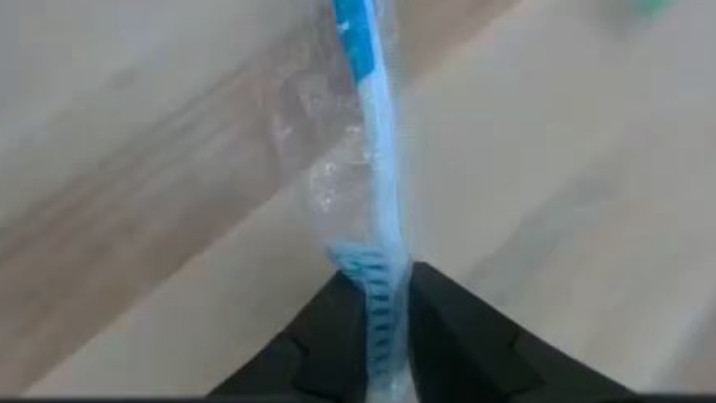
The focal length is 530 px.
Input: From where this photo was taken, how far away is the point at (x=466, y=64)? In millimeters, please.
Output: Roughly 138 millimeters.
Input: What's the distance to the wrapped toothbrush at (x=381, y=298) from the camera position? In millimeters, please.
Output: Roughly 103 millimeters.
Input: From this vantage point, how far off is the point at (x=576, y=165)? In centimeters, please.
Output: Roughly 14.1 centimeters.
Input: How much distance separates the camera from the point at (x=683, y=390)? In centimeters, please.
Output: Roughly 14.3 centimeters.
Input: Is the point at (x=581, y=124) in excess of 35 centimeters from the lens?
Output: No.
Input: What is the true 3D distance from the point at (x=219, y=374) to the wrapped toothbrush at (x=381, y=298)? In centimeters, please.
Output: Roughly 4.3 centimeters.
